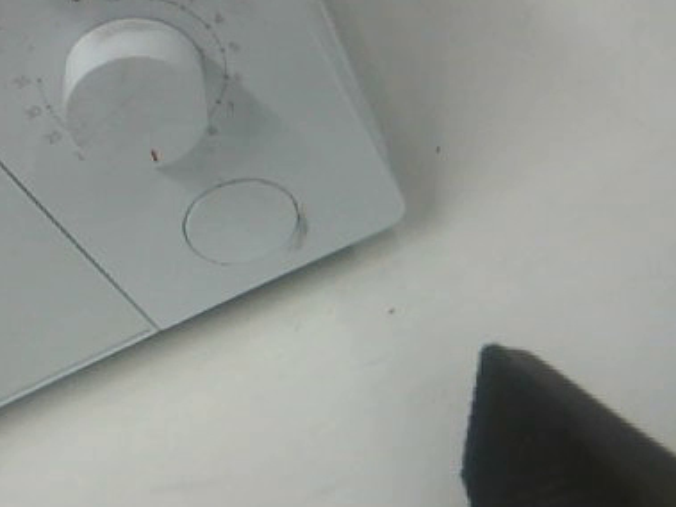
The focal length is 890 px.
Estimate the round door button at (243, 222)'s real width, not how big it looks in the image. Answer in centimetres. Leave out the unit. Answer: 3.6
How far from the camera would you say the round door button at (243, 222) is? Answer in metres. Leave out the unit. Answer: 0.271
